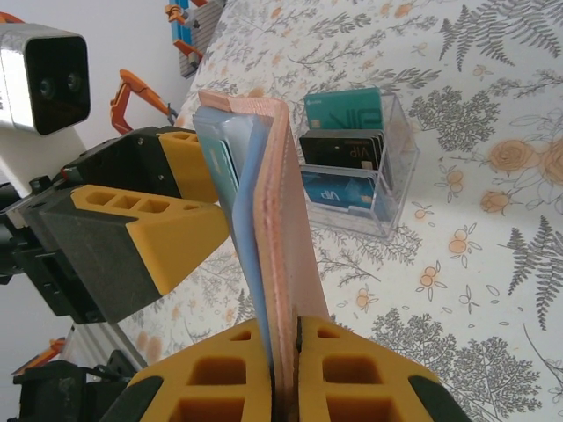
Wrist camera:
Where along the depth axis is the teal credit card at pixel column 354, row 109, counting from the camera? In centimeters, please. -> 31cm
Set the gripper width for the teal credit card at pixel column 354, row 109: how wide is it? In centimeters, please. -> 3cm
